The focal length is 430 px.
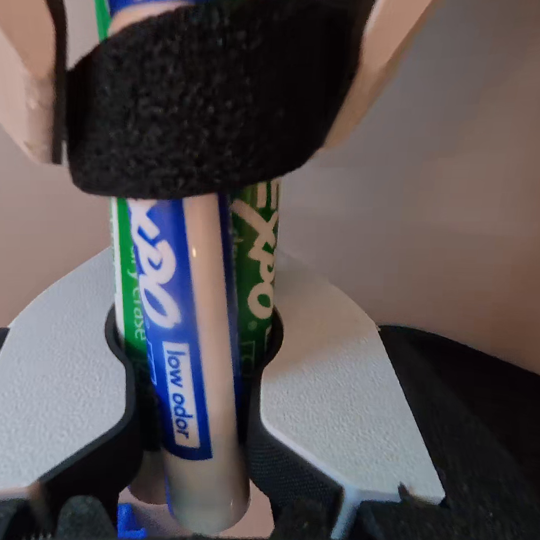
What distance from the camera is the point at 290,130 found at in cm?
6.2

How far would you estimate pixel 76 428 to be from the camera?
6.6 cm

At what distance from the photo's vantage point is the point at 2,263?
22.5 cm

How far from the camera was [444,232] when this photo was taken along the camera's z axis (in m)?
0.236

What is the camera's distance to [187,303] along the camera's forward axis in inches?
2.73

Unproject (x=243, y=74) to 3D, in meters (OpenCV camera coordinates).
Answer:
(-0.004, -0.025, 0.056)

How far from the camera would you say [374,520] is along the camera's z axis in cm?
6.2

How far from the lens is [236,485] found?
0.085 meters

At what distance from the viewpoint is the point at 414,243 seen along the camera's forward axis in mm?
237

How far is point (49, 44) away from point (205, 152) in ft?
0.079

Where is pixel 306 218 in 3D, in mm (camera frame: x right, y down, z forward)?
(16, -27, 229)

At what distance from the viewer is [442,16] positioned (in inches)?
7.88

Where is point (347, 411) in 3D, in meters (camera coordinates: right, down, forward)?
(0.012, 0.025, 0.078)
